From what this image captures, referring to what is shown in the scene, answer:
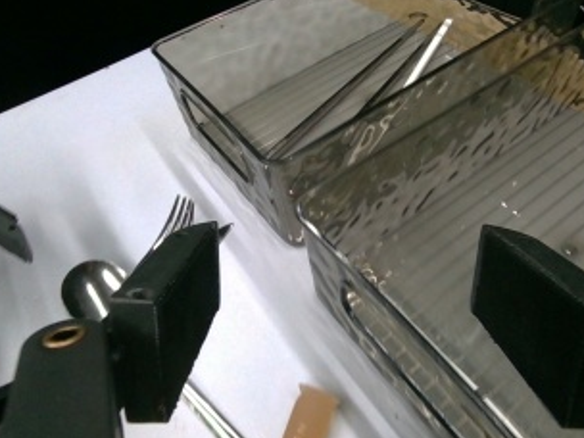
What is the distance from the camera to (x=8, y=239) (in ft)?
0.716

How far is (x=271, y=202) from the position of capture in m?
0.235

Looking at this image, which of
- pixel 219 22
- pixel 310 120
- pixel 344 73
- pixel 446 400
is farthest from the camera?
pixel 344 73

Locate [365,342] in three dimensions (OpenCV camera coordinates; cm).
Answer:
(3.5, 5.9, 19.7)

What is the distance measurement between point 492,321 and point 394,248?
159 mm

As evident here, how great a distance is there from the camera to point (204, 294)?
0.282ft

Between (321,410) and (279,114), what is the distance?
229mm

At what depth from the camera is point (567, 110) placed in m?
0.296

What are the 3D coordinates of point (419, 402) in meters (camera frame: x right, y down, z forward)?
(0.054, 0.078, 0.175)

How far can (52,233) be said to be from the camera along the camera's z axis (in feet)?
0.976

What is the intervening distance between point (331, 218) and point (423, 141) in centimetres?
6.2

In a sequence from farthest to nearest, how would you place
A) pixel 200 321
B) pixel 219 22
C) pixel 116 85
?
pixel 116 85, pixel 219 22, pixel 200 321

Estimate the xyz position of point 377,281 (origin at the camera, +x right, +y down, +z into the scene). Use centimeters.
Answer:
(4.9, 3.6, 23.7)

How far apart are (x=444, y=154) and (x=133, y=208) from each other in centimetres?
21.2

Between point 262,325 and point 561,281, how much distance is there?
18.0 cm

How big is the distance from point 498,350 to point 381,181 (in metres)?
0.103

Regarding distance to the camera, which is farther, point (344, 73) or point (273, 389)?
point (344, 73)

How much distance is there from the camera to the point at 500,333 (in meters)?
0.087

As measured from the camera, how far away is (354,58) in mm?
368

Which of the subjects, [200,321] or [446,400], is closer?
[200,321]

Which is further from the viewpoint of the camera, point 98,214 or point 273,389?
point 98,214

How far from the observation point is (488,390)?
194mm

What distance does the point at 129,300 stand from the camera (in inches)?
2.53
